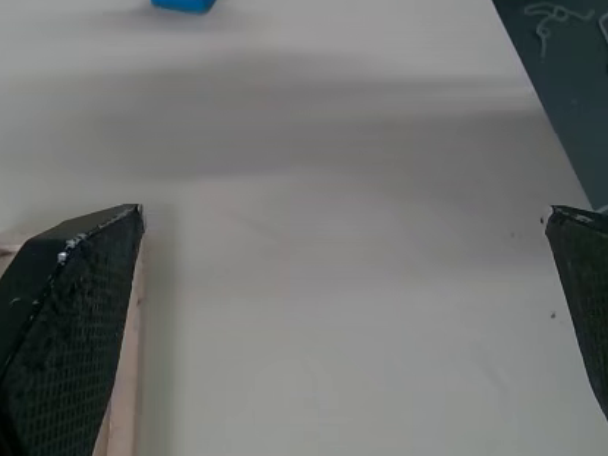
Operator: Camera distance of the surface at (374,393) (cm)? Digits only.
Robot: 17.1
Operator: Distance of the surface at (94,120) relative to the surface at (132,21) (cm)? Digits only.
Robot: 6.8
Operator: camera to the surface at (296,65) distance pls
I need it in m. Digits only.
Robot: 0.254
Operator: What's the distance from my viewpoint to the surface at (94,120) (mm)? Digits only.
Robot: 227
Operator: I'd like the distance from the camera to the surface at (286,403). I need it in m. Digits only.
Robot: 0.168
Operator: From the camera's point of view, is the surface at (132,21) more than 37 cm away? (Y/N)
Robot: N
